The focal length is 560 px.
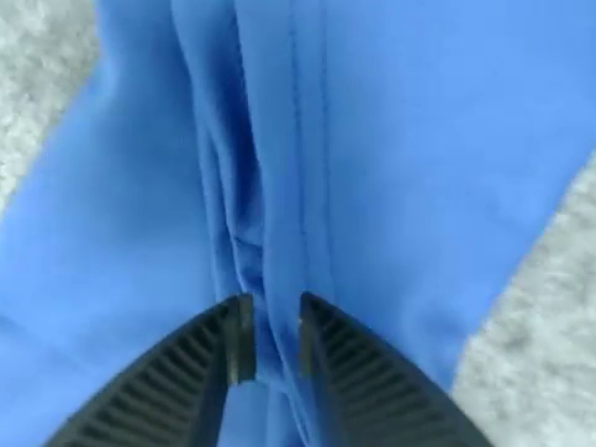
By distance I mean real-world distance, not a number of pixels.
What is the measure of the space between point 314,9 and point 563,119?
0.06 metres

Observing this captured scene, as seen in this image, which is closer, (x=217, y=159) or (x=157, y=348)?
(x=157, y=348)

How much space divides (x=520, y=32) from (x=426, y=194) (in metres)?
0.04

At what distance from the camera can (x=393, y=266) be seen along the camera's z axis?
13.9 cm

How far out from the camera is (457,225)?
0.14 meters

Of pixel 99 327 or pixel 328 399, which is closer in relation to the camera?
pixel 328 399

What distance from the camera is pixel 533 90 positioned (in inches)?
5.02

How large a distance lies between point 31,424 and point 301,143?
10.9 cm

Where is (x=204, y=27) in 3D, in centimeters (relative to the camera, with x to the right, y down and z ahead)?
(-2.0, -4.3, 12.0)

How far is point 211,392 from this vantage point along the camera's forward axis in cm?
10.5

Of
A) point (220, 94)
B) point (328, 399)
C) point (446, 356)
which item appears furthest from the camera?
point (446, 356)

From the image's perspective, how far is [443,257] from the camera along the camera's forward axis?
138 mm

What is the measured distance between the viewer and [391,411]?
9.2cm

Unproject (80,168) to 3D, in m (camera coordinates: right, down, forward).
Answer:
(-0.055, -0.014, 0.139)

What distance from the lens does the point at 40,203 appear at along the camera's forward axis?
0.15m

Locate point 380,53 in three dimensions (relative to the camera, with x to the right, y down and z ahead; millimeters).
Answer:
(18, -37, 122)

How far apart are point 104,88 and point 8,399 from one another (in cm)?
9.1

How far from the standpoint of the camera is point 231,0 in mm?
119

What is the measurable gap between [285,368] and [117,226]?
56 millimetres

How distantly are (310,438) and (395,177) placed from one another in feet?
0.23

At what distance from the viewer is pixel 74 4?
0.14 meters

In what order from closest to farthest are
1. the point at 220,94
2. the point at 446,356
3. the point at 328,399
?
the point at 328,399, the point at 220,94, the point at 446,356
